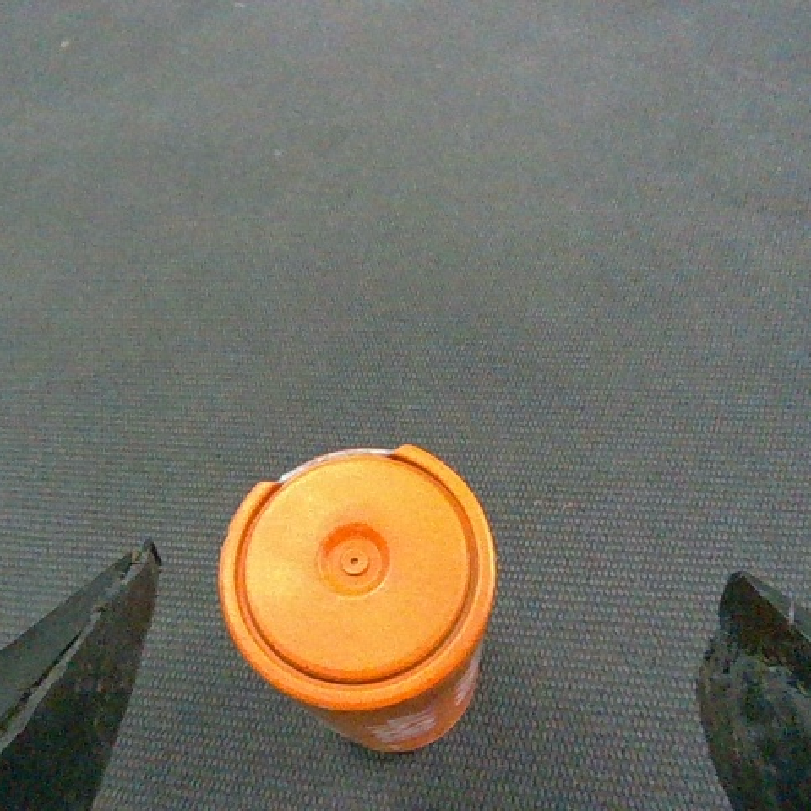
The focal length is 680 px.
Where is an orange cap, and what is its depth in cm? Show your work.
Pixel: (357, 561)
Edge pixels: (245, 498), (475, 653)
Apparent size = √((475 - 245)² + (653 - 498)²) = 277 px
Actual size ≈ 4.6 cm
Depth = focal length · actual size / apparent size = 680 · 4.6 / 277 = 11.3 cm
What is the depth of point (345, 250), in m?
0.273
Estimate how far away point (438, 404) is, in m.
0.226
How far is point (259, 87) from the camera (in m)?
0.354
